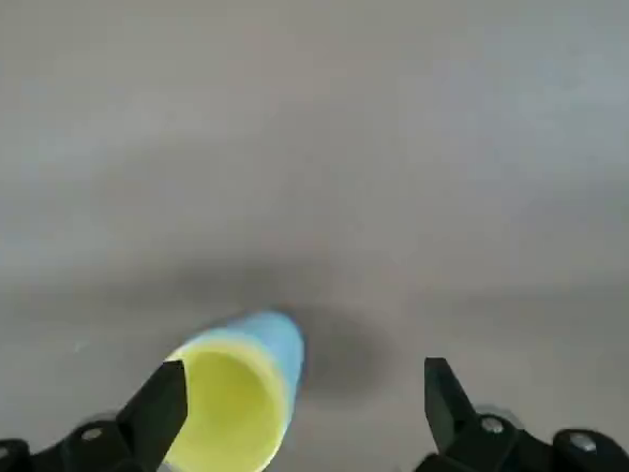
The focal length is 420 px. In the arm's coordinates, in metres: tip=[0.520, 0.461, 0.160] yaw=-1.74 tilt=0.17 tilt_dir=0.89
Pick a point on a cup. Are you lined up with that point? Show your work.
Cup: pixel (242, 365)
Going straight down, the gripper lands at: (351, 282)
Gap right in the picture ≈ -0.055 m
Gap up in the picture ≈ -0.033 m
Picture right, in the arm's axes = (cos(yaw), sin(yaw)) = (cos(-1.74), sin(-1.74)) = (-0.168, -0.986)
Picture up, in the arm's axes = (-sin(yaw), cos(yaw)) = (0.986, -0.168)
Move = gap right × picture right + gap up × picture up = -0.055 × (-0.168, -0.986) + (-0.033) × (0.986, -0.168) = (-0.023, 0.060) m
New position = tip + move = (0.520, 0.461) + (-0.023, 0.060) = (0.497, 0.521) m
Distance to move = √((-0.023)² + 0.060²) = 0.064 m
Lined up (within 0.02 m)? 0.064 ≥ 0.02, so no
